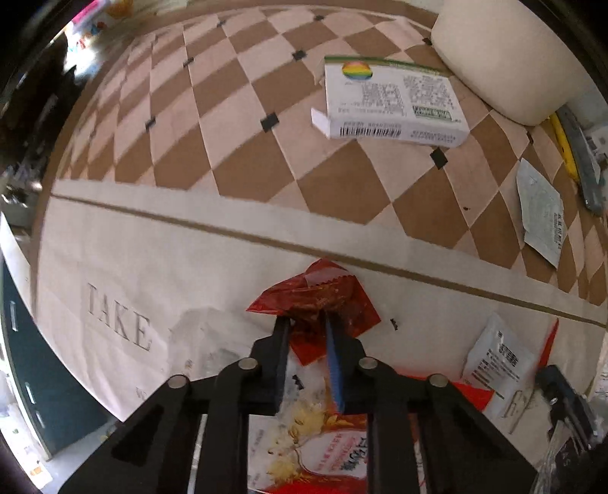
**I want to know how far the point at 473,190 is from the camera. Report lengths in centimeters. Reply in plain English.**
It's 13.0 centimetres away.

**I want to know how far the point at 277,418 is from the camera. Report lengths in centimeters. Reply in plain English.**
It's 12.7 centimetres away.

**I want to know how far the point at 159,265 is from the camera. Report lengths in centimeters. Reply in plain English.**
It's 13.9 centimetres away.

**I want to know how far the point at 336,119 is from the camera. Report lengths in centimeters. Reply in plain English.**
It's 12.7 centimetres away.

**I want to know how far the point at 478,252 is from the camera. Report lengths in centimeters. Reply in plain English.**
It's 12.7 centimetres away.

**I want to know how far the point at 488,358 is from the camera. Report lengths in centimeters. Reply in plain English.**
It's 11.9 centimetres away.

